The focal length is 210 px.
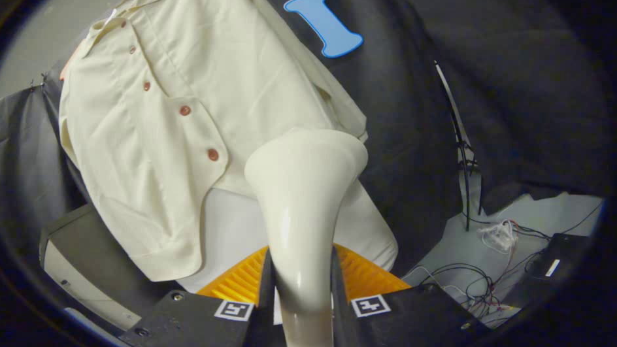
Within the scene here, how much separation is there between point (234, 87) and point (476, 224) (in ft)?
4.469

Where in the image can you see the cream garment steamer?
(304, 208)

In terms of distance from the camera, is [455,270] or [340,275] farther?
[455,270]

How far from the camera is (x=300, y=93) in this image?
0.735 feet

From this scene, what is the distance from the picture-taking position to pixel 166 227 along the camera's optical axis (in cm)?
24.3

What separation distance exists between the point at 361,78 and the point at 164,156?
56.1cm

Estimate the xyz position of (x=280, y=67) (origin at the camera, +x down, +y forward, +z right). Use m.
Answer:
(-0.140, 0.218, -0.033)

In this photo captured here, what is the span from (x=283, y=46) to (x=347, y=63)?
406 mm

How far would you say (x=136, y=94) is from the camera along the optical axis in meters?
0.207

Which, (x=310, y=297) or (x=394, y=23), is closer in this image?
(x=310, y=297)

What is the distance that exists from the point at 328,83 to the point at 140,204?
1.187 ft

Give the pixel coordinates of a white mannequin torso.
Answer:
(236,227)

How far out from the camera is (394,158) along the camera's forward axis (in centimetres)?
66.0

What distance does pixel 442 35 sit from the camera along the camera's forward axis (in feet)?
1.629

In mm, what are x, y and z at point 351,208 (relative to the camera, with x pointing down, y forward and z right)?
(48, 248, 51)

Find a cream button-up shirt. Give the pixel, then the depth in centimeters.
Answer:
(174, 110), 21.9 centimeters

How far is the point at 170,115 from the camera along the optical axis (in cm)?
21.8

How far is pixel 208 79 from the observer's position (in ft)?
0.731

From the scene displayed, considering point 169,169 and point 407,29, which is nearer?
point 169,169

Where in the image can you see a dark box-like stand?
(89,247)

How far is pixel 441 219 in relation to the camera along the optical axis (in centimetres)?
89.3
